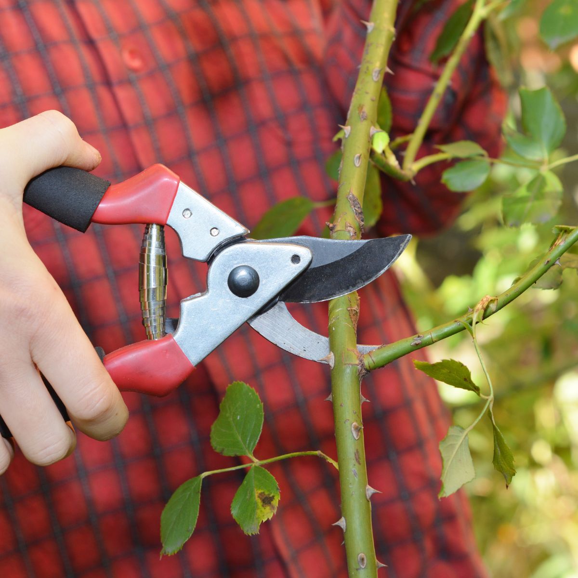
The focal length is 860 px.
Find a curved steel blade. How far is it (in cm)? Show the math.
Location: (340, 266)
Endpoints: (280, 294), (410, 238)
Size in the image = √((410 - 280)² + (294 - 238)²) = 142 px
True size ≈ 5.4 cm
Depth = focal length × true size / size in the image = 860 × 5.4 / 142 = 32.7 cm
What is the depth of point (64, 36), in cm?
43.4
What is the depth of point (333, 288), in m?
0.328
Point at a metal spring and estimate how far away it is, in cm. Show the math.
Location: (152, 281)
Endpoints: (152, 224), (153, 338)
Size in the image = √((153 - 152)² + (338 - 224)²) = 114 px
True size ≈ 4.4 cm
Depth = focal length × true size / size in the image = 860 × 4.4 / 114 = 33.2 cm
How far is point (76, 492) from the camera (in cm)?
43.0
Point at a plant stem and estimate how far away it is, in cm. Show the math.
Location: (274, 459)
Endpoints: (200, 474), (334, 459)
Size in the image = √((334 - 200)² + (474 - 459)²) = 135 px
True size ≈ 4.7 cm
Depth = focal length × true size / size in the image = 860 × 4.7 / 135 = 29.9 cm
